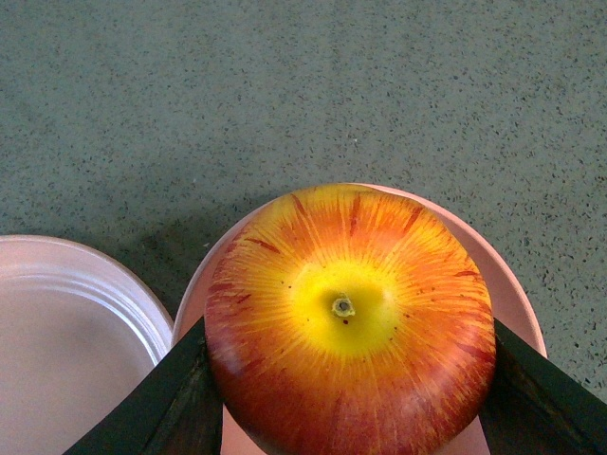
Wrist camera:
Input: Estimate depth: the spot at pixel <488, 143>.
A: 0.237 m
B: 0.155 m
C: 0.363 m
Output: A: 0.237 m
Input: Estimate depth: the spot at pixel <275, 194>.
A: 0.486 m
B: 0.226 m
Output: B: 0.226 m
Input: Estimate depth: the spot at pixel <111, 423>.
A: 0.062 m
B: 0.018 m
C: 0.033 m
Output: A: 0.062 m
